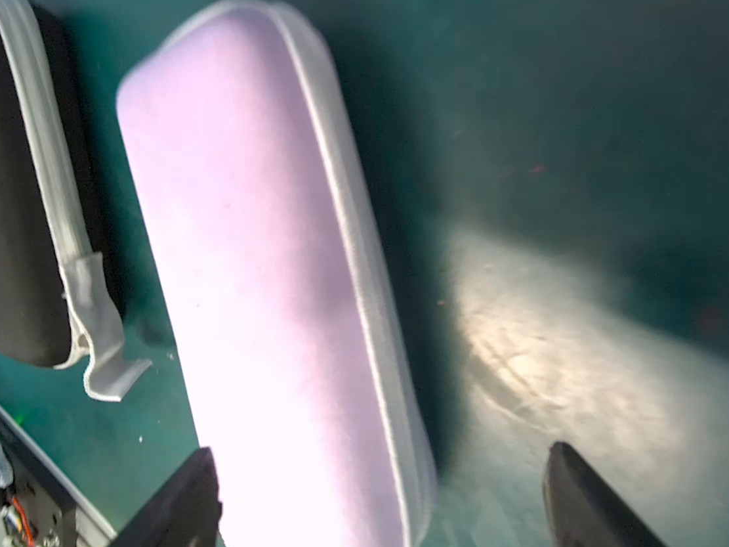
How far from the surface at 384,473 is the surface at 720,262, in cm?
approximately 10.3 centimeters

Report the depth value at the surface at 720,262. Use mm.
approximately 106 millimeters

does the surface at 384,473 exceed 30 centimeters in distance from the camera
nope

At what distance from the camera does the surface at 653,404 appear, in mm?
approximately 123 millimeters

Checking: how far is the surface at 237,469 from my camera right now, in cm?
approximately 15.9 centimeters

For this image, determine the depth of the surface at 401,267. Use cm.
approximately 15.1 centimeters

